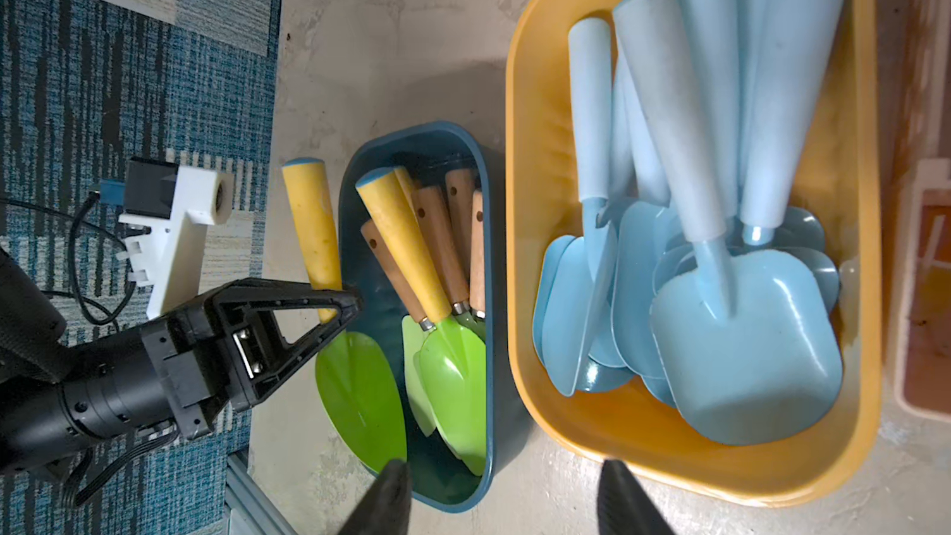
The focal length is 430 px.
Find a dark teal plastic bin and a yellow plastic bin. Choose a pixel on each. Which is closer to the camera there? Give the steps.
Dark teal plastic bin: at (425, 133), depth ≈ 29.7 cm
Yellow plastic bin: at (516, 171), depth ≈ 25.1 cm
Comparison: 25.1 < 29.7
Answer: yellow plastic bin
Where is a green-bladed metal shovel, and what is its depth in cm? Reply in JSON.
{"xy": [313, 230], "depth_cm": 27.5}
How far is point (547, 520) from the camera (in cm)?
31.4
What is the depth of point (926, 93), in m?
0.133
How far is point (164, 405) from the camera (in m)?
0.243
